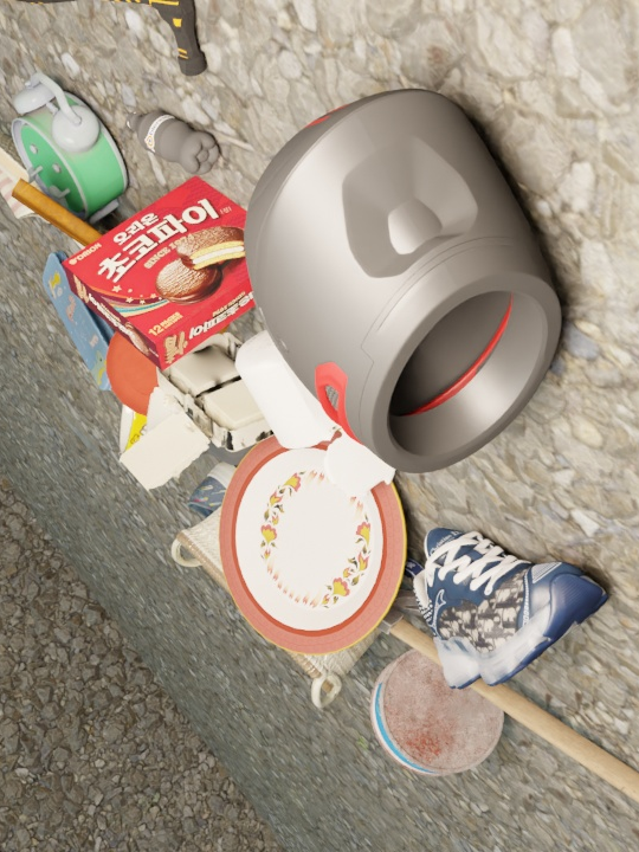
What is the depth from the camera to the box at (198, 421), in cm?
110.0
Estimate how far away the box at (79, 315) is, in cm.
139.3
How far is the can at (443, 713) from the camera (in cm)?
113.2
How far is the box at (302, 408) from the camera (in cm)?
99.5
